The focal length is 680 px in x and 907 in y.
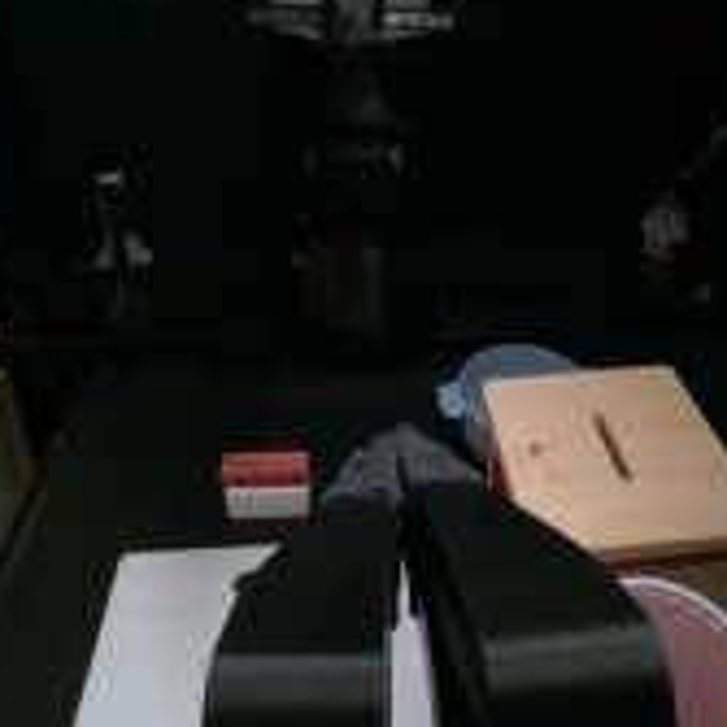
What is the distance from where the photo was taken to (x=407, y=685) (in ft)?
1.511

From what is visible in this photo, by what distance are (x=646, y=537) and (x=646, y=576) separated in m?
0.023

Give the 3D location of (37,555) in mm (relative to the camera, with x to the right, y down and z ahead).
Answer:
(-276, 122, 571)

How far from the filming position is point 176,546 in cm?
57.2

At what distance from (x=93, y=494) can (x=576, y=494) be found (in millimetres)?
428

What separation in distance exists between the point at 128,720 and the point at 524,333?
541 millimetres

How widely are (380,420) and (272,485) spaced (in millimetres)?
147

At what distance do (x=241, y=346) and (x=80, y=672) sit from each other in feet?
1.187

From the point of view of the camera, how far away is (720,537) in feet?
1.340

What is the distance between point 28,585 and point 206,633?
0.160 m

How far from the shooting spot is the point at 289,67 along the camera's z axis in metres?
0.968

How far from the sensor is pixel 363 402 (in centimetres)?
71.4

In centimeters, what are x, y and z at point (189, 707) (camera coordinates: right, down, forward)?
(-11.9, 17.6, 46.0)

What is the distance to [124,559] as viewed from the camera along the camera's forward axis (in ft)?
1.840

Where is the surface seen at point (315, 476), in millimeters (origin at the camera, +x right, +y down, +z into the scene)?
(-44, 79, 632)

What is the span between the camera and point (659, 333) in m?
0.802

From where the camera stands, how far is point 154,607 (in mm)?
523

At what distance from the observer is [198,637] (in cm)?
50.2
